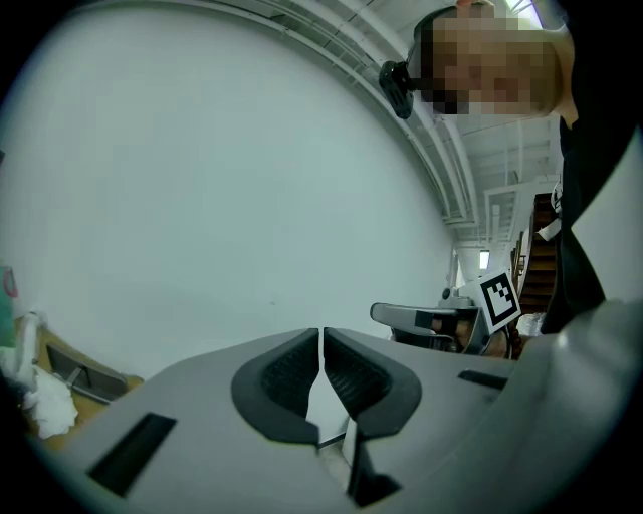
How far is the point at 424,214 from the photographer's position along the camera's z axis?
4.543ft

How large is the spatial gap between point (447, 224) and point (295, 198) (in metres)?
2.472

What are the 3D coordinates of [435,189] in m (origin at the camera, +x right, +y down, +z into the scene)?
(1.469, -0.849, 1.605)

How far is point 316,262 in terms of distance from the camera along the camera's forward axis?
2.071 feet

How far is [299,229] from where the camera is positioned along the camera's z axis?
1.929 ft

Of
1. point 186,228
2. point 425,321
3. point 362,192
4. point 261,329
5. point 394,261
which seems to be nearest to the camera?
point 425,321

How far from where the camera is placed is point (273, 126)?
0.513 meters

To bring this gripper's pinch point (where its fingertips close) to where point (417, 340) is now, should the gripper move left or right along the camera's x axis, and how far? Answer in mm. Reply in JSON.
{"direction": "right", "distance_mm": 112}

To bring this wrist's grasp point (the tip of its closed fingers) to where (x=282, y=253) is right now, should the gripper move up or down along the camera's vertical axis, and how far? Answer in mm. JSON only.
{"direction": "up", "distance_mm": 59}

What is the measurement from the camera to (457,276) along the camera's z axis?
225.0cm

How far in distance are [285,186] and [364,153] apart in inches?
24.57

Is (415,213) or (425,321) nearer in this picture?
(425,321)

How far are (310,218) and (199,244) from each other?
0.417m

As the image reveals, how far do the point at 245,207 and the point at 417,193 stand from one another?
153.0 cm

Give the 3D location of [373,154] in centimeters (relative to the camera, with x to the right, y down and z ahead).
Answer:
(35.1, -68.8, 89.6)

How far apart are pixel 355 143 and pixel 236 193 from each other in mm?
763

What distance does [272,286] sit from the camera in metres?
0.524

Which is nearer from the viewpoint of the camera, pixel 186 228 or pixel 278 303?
pixel 186 228

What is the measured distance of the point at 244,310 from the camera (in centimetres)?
46.4

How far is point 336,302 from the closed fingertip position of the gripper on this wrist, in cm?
60.3

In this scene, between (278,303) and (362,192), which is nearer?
(278,303)

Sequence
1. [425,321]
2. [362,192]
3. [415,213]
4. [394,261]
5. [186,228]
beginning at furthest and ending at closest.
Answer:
[415,213], [394,261], [362,192], [186,228], [425,321]

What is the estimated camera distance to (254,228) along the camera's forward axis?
0.490 m

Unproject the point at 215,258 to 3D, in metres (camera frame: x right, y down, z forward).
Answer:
(-0.331, 0.011, 0.419)

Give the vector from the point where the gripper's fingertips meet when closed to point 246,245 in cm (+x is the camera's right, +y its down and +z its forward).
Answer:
(-25.7, -8.5, 36.5)

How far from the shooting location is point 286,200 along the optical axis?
21.91 inches

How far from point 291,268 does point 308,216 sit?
22.4 cm
